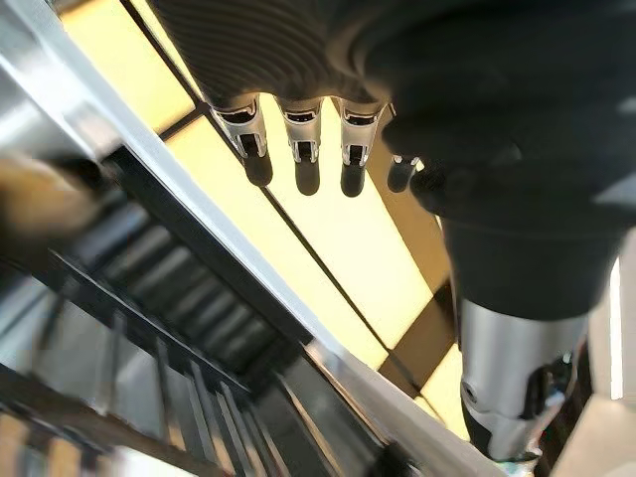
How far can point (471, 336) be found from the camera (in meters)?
0.08

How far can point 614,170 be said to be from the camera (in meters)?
0.05

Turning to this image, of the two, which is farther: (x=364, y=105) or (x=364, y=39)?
(x=364, y=105)

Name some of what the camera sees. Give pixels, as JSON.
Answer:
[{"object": "rack", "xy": [178, 298]}]

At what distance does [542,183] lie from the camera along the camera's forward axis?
0.06 meters

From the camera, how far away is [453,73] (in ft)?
0.17

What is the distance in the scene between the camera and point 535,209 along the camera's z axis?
5.7 cm

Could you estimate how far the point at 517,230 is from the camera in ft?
0.20

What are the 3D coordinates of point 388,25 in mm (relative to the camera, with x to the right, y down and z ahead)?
(10, -38, 52)

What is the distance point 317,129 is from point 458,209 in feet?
0.37

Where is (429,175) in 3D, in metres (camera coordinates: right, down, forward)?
(0.023, -0.017, 0.067)

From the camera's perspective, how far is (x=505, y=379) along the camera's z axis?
0.08 m

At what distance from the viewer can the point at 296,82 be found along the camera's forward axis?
77 millimetres

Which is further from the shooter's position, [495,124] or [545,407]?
[545,407]

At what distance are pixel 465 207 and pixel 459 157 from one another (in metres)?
0.01

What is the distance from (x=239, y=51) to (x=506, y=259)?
74 mm

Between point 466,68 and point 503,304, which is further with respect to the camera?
point 503,304
